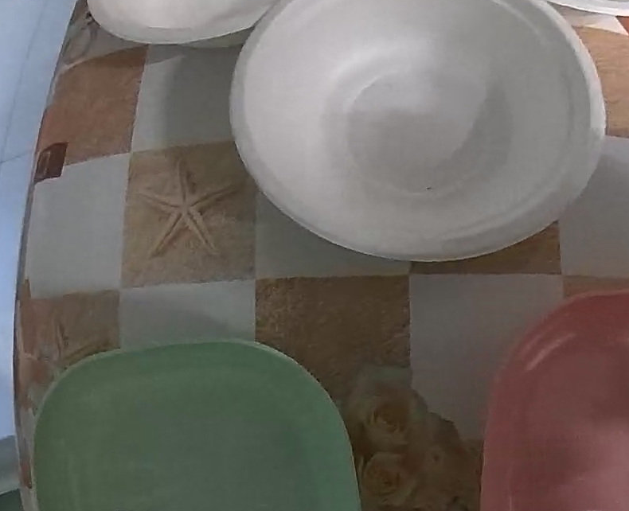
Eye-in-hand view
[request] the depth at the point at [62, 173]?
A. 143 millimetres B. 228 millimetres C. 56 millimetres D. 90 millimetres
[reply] B
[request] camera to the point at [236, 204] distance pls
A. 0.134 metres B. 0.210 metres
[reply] B
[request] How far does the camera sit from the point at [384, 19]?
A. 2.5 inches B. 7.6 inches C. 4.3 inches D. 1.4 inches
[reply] B
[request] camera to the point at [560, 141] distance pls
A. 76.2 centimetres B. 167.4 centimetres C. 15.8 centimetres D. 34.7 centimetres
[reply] C
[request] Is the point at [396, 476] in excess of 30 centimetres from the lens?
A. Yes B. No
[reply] B
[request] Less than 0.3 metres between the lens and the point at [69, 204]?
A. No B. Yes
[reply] B
